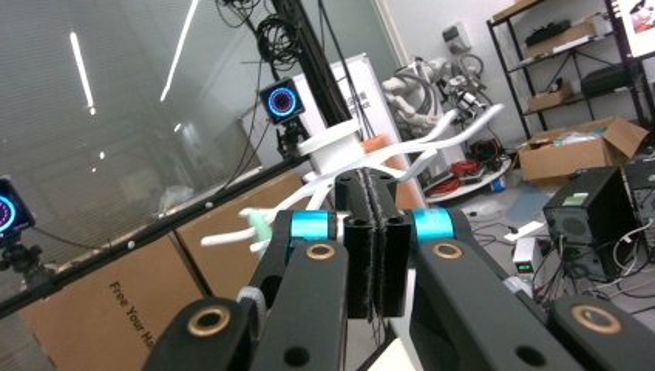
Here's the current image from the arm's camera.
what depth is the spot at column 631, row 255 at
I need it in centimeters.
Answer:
138.2 centimeters from the camera.
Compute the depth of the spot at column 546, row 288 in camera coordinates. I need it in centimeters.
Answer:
I'd estimate 145.0 centimeters.
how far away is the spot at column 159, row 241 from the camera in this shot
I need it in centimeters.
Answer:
Depth: 166.6 centimeters.
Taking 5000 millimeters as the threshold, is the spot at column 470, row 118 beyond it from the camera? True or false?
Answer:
false
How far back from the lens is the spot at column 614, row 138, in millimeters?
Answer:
The spot at column 614, row 138 sits about 2026 millimeters away.
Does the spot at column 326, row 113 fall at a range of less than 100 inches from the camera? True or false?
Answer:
true
